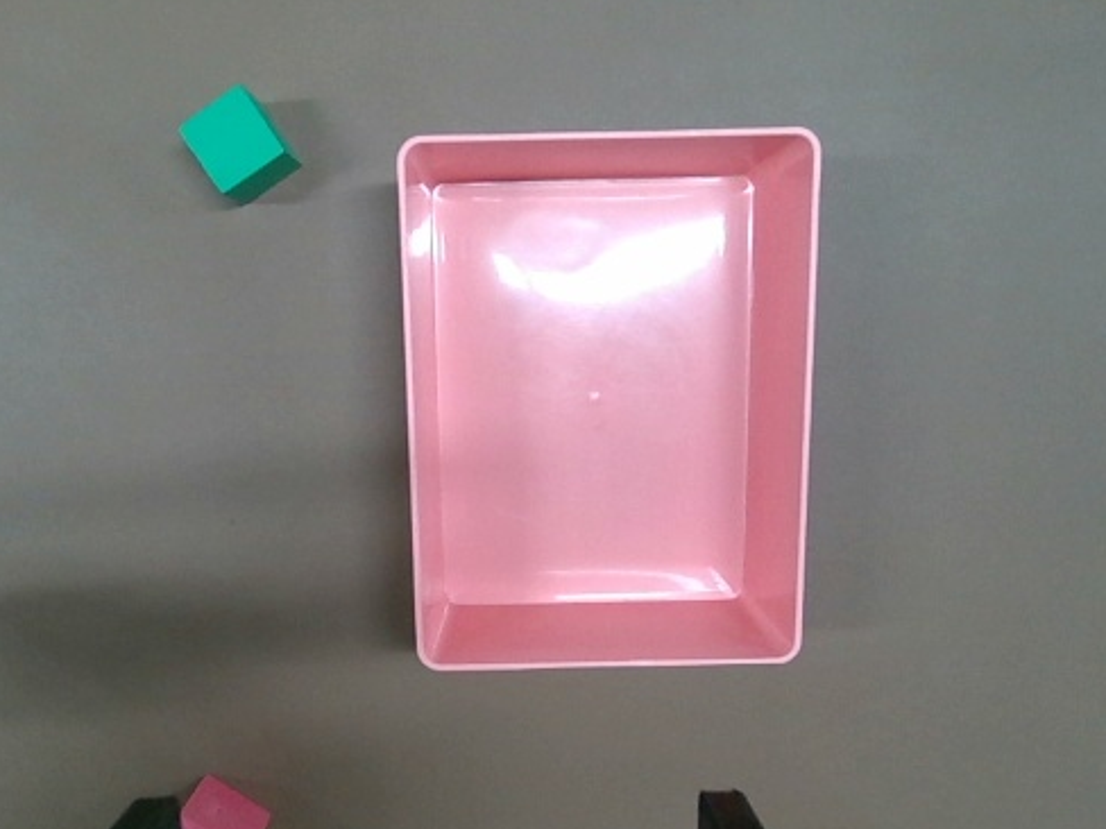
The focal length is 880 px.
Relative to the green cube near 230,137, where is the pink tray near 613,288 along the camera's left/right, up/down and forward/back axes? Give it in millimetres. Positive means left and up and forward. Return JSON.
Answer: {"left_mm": -247, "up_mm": -81, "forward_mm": 64}
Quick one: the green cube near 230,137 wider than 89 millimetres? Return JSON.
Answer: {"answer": false}
